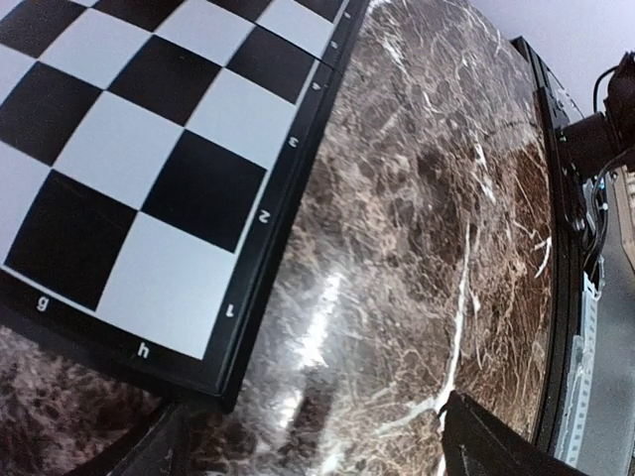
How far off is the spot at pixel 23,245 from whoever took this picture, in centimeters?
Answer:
7.2 centimetres.
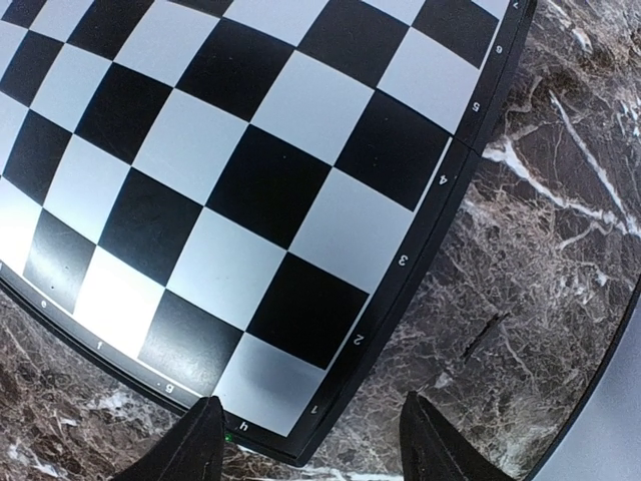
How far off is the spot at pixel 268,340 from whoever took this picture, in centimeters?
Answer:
11.4 centimetres.
